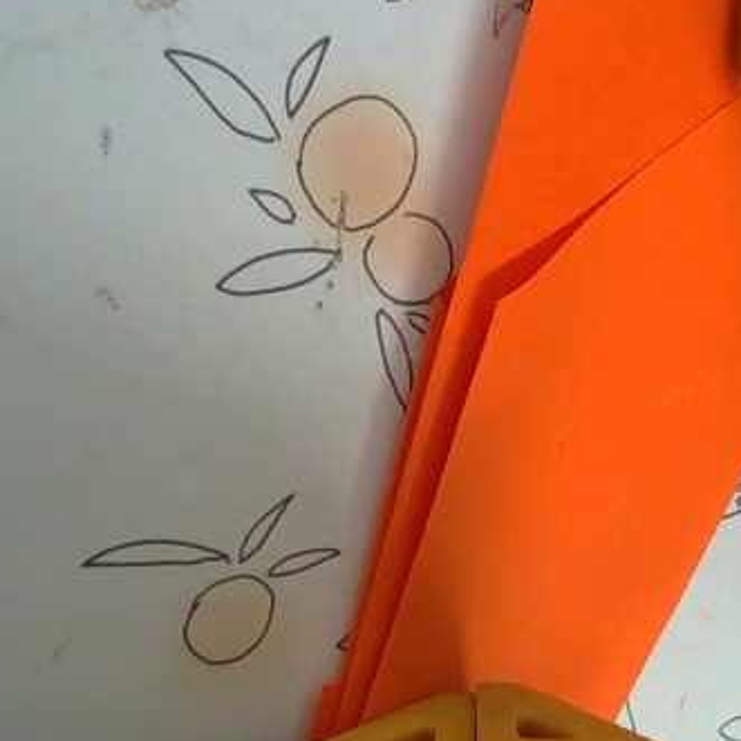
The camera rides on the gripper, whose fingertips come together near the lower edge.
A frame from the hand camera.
### From the fingertips, how far forward (along the gripper axis) is the plane seen at (645, 361)? (Unit: inches) A rough figure will do.
1

### Looking at the wrist feed, should the fingers be moved up or down to point at the plane seen at (645, 361)?
up

### Does the end effector have to travel left to line up with the plane seen at (645, 361)?
no

